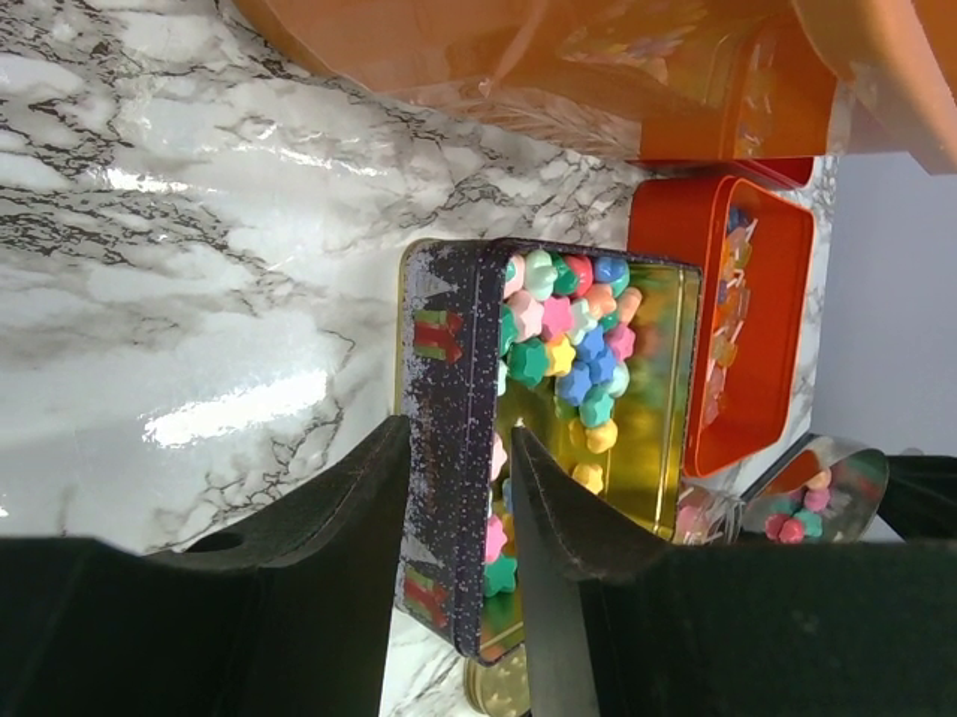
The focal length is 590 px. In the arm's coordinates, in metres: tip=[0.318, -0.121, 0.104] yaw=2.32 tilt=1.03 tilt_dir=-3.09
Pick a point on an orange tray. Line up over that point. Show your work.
Orange tray: at (679, 215)
Where the gripper would land: (283, 391)
Gap right in the image ≈ 0.234 m
Gap up in the image ≈ 0.074 m
Image right, in the arm's axes = (cos(yaw), sin(yaw)) = (cos(2.32), sin(2.32)) = (-0.681, 0.732)
Image up, in the arm's axes = (-sin(yaw), cos(yaw)) = (-0.732, -0.681)
Move = gap right × image right + gap up × image up = 0.234 × (-0.681, 0.732) + 0.074 × (-0.732, -0.681) = (-0.214, 0.121) m
Target = tip + move = (0.318, -0.121) + (-0.214, 0.121) = (0.104, 0.000) m
Distance to move = √((-0.214)² + 0.121²) = 0.246 m
Already lined up (within 0.02 m)? 0.246 ≥ 0.02, so no
